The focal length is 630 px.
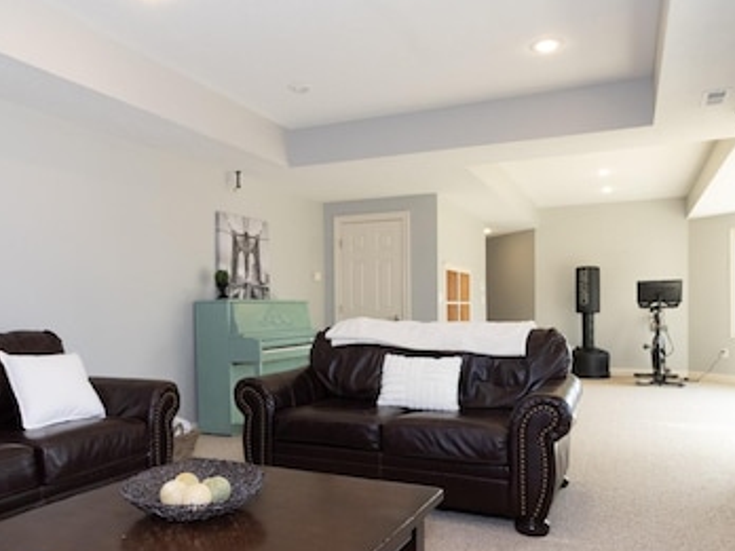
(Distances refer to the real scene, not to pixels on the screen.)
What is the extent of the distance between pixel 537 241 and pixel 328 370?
6.73 meters

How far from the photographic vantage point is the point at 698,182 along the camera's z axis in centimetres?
762

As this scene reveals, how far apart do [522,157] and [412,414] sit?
2727 millimetres

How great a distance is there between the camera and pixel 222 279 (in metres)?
5.07

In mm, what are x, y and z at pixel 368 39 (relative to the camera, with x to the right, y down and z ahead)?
(-7, -1305, 3607)

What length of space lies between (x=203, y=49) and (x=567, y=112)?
2469 millimetres

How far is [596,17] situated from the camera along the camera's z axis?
3.43 metres

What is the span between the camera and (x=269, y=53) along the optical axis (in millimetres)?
3775

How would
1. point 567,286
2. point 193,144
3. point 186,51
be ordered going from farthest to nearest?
point 567,286, point 193,144, point 186,51

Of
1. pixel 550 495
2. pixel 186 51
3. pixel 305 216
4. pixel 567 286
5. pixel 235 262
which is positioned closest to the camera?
pixel 550 495

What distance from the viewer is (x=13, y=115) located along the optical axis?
363cm

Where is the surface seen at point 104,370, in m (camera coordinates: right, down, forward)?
(-1.82, 0.66, 4.19)

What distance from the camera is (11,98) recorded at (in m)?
3.55

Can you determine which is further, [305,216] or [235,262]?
[305,216]

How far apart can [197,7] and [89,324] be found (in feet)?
7.04

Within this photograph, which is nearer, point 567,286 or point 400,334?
point 400,334

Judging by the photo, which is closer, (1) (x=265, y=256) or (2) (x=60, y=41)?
(2) (x=60, y=41)

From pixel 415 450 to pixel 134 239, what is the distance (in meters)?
2.67

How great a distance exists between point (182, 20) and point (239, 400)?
2.03 m

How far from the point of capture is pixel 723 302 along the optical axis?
8601 mm

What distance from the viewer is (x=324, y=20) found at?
132 inches

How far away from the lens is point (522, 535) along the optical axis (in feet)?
9.03

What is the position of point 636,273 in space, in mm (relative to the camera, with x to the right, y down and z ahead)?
(3785, 1, 9207)
